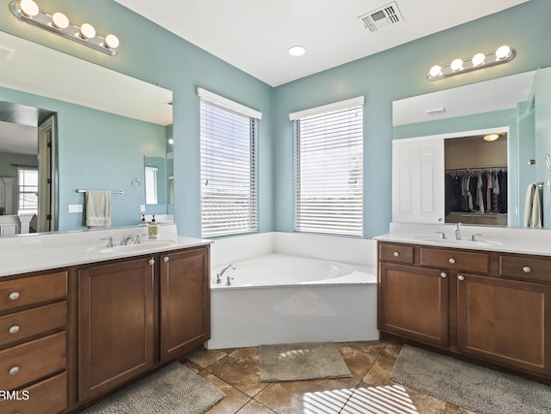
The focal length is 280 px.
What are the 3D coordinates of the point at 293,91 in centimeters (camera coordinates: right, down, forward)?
(22, -139, 343)

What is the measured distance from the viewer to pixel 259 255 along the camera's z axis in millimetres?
3387

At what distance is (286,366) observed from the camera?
6.64ft

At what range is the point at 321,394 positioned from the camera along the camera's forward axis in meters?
1.76

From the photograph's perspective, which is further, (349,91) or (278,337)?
(349,91)

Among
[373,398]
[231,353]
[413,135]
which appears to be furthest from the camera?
[413,135]

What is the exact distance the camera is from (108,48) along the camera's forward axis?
2028 millimetres

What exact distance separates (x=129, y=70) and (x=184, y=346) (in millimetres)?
2145

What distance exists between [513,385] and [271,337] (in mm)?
1625

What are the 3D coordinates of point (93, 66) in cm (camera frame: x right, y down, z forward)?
(-129, -99, 199)

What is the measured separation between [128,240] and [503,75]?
321cm

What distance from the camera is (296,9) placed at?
2.19 meters

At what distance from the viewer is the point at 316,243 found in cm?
326

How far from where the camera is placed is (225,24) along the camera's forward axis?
237cm

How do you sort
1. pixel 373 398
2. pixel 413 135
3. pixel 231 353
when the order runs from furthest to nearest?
pixel 413 135, pixel 231 353, pixel 373 398

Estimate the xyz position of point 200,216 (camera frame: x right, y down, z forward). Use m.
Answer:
(-0.73, 0.10, 2.77)

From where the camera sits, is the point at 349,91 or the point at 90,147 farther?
the point at 349,91

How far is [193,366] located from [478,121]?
299 cm

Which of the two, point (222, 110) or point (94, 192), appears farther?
point (222, 110)

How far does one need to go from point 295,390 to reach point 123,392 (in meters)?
1.07

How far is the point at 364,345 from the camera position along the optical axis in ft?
7.70

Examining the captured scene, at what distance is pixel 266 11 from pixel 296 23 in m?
0.29

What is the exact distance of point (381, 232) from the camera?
2.88m
